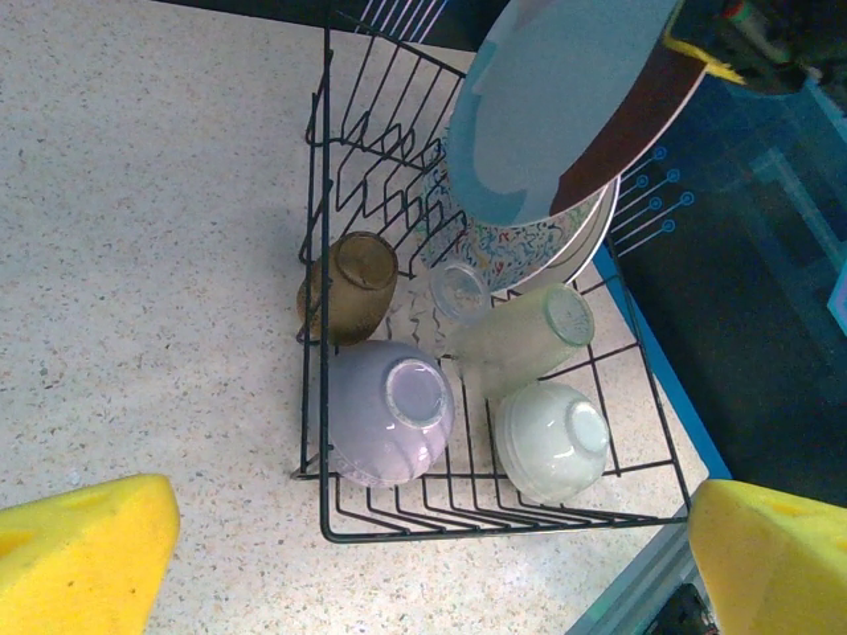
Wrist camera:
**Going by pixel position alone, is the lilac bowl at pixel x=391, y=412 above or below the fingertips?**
above

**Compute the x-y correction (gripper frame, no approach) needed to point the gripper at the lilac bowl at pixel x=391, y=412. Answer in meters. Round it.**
left: 0.03 / down: 0.14

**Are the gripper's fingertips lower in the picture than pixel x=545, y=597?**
no

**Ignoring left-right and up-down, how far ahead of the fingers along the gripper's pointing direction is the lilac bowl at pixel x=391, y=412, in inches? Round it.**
8

